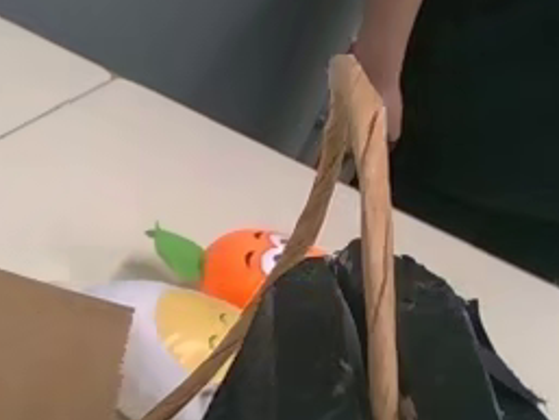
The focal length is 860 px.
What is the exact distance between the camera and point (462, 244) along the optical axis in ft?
2.03

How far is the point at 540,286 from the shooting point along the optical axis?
2.012ft

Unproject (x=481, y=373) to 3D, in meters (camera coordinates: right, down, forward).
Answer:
(0.016, 0.013, 0.069)

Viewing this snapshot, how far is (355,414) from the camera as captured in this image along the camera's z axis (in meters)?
0.07

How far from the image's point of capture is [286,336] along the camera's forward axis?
0.240 ft

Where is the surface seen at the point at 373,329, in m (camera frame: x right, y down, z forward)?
(0.008, 0.010, 0.072)

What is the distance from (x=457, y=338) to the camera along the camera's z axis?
7.3 cm

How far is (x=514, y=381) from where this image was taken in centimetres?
7.4

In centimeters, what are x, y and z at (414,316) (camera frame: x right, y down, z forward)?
(1.2, 0.9, 7.5)

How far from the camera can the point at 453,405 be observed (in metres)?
0.07

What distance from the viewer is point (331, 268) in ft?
0.28

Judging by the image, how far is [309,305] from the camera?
77 mm
